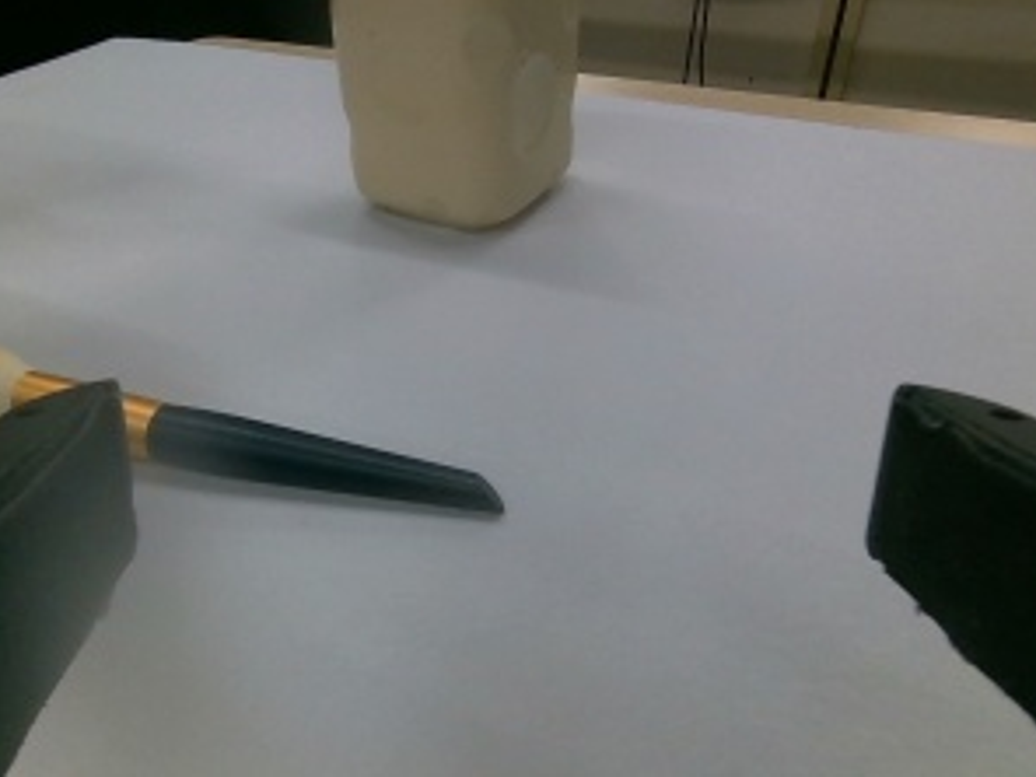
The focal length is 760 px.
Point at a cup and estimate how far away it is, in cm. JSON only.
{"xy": [453, 5], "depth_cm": 26.2}
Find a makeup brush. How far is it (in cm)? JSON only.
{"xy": [243, 449], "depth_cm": 20.6}
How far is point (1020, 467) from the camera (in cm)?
6.4
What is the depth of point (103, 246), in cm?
33.4
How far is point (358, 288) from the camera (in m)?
0.290
